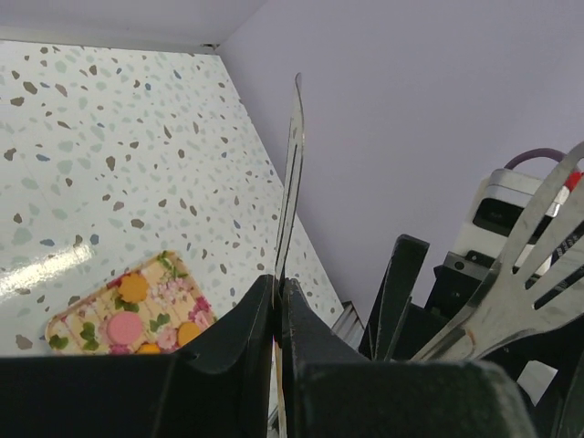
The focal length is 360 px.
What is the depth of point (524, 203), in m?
0.208
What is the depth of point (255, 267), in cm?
72.6
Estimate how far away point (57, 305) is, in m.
0.436
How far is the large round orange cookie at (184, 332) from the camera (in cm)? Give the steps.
Real span: about 3.6 cm
Edges: (177, 338), (196, 325)
Apparent span = sqrt((196 - 177)^2 + (338 - 325)^2) = 23 px
Distance = focal length * real span / apparent span = 360 * 3.6 / 23 = 56.3 cm
